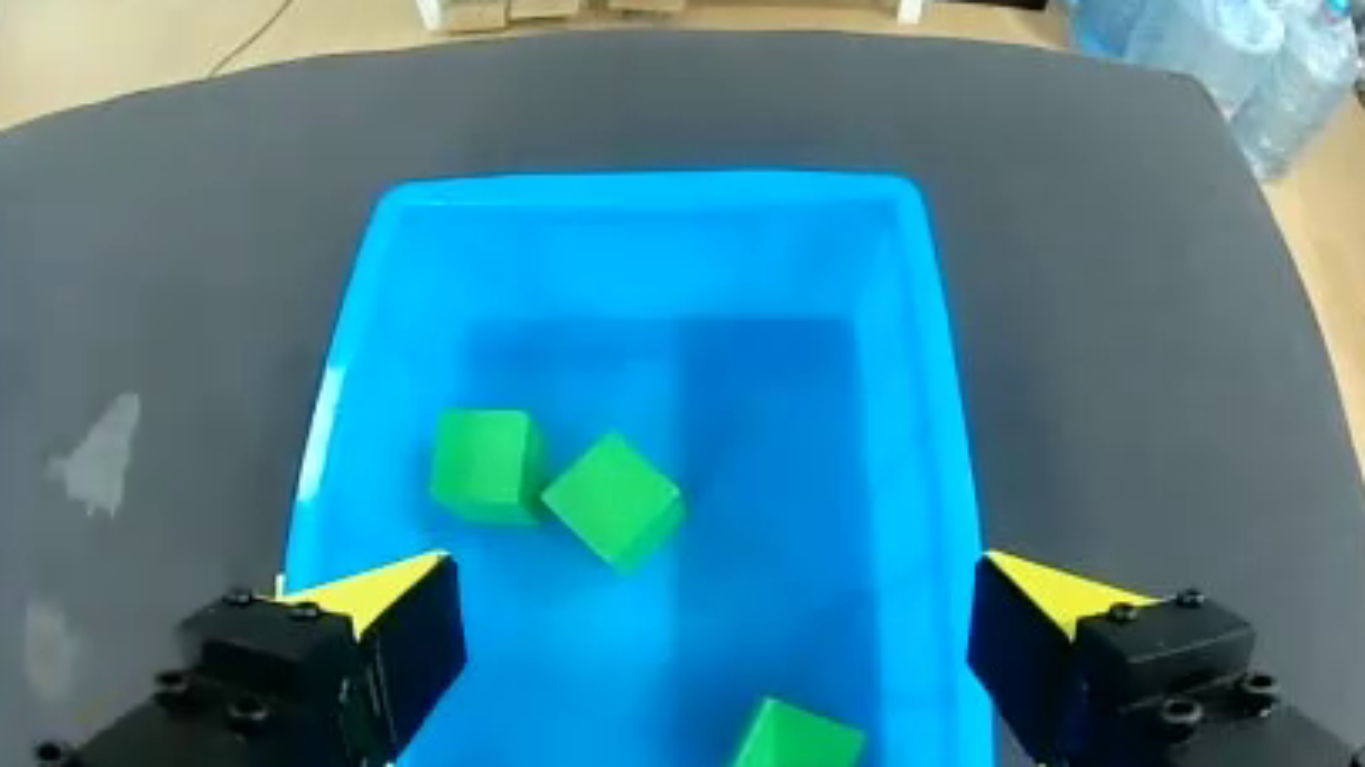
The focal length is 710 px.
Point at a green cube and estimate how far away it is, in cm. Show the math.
Location: (610, 492)
Edges: (582, 537), (651, 468)
Size in the image = √((651 − 582)² + (537 − 468)²) = 98 px
True size ≈ 2.8 cm
Depth = focal length × true size ÷ size in the image = 710 × 2.8 ÷ 98 = 20.3 cm
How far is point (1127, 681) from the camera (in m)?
0.068
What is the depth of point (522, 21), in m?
1.454
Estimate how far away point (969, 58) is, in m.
0.347
